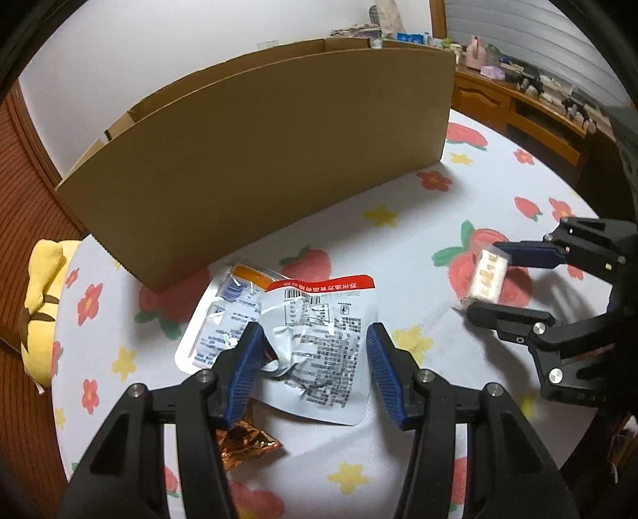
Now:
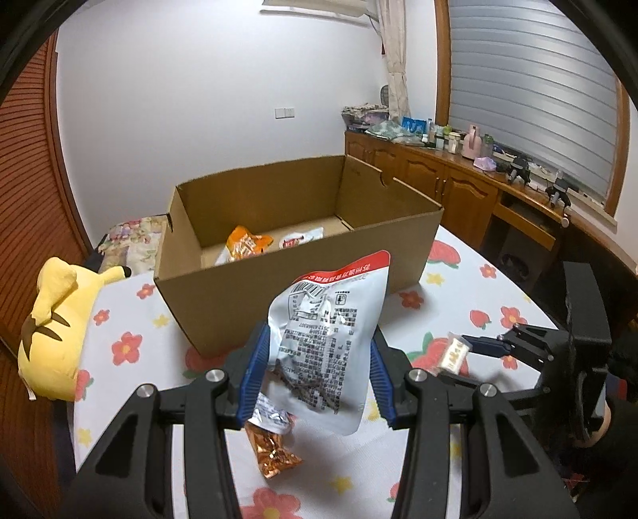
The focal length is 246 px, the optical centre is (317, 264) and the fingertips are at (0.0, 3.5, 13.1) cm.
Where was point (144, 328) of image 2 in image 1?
[105, 275]
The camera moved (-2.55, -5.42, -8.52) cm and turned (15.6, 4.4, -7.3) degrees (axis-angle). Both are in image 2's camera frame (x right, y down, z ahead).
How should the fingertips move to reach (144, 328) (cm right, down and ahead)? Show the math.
In image 1: (105, 275)
Lens distortion: too large to triangulate
Depth ≈ 26.0 cm
Right of the camera ≈ -23.0 cm
Down from the camera ≈ 8.5 cm
From the fingertips = (right, down, depth) - fingertips = (-23.0, 8.5, 26.0) - (0.0, 3.5, 13.1) = (-23.0, 5.0, 12.9) cm
Would closing now pinch that exact spot? no
